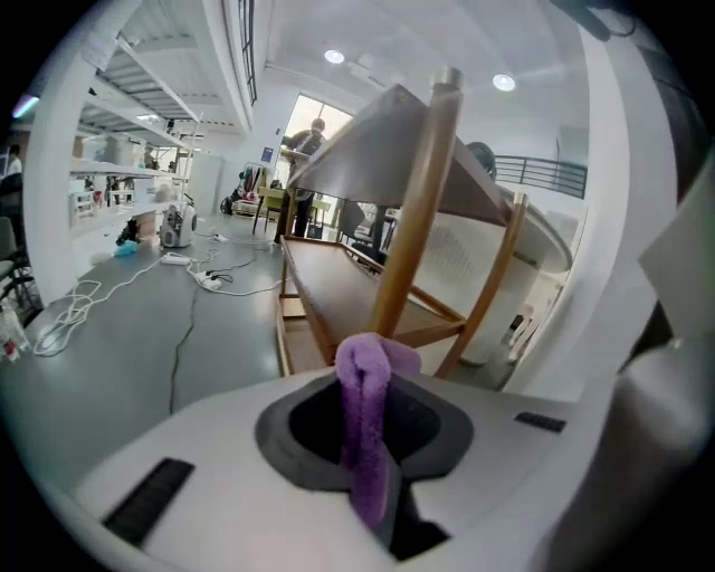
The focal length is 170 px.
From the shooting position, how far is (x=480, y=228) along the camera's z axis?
30.9 centimetres

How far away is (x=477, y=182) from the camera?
0.135m

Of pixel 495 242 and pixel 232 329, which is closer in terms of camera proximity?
pixel 495 242

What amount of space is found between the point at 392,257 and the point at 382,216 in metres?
0.737

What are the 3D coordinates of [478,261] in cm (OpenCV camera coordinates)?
(27.2, -5.6, 33.5)

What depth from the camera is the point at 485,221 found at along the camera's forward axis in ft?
0.831

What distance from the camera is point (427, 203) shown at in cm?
10.1

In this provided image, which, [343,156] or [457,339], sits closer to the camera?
[343,156]

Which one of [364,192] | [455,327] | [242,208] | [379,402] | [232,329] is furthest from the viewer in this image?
[242,208]

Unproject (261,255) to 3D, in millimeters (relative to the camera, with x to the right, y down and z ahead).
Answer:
(-929, -298, 1470)

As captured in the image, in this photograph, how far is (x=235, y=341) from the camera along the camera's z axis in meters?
0.554

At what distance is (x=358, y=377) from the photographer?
0.089 m

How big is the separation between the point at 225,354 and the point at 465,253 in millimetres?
797

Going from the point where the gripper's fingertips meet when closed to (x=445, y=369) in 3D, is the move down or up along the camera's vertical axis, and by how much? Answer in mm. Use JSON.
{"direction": "down", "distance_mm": 113}

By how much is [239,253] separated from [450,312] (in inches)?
66.18

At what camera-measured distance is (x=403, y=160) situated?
0.491 ft

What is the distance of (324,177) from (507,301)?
1043mm

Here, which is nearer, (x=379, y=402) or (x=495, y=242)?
(x=379, y=402)

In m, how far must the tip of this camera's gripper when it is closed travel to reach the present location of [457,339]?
0.249

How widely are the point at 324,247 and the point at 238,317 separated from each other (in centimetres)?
51.6

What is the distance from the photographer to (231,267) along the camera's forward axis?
105.4cm

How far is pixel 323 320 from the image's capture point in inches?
8.44

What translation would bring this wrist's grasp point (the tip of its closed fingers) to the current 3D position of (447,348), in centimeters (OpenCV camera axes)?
(24.3, 12.2, 32.1)

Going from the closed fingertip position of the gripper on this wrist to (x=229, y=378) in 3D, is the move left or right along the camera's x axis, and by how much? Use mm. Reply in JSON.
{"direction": "left", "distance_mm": 421}

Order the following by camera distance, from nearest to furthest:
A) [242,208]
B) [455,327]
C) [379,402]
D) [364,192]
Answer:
[379,402] < [455,327] < [364,192] < [242,208]

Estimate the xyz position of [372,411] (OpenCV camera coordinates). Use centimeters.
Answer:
(0.8, 7.3, 8.4)

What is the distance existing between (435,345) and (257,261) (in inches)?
56.34
